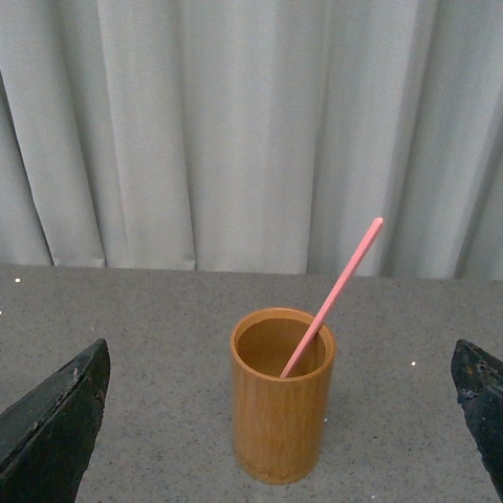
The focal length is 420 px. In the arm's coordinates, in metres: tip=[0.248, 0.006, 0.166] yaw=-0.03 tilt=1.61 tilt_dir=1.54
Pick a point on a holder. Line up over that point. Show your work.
Holder: pixel (282, 402)
Going straight down, the gripper lands: below the image
Gap right in the image ~ 0.019 m
Gap up in the image ~ 0.139 m
Image right, in the arm's axes = (cos(yaw), sin(yaw)) = (cos(-0.03), sin(-0.03)) = (1.000, -0.030)
Image up, in the arm's axes = (-sin(yaw), cos(yaw)) = (0.030, 1.000)
Move = gap right * image right + gap up * image up = 0.019 * (1.000, -0.030) + 0.139 * (0.030, 1.000) = (0.023, 0.138) m
Target = tip + move = (0.248, 0.006) + (0.023, 0.138) = (0.271, 0.144) m
Length of the move = sqrt(0.023**2 + 0.138**2) = 0.140 m
Already lined up (within 0.02 m)? 0.140 >= 0.02, so no
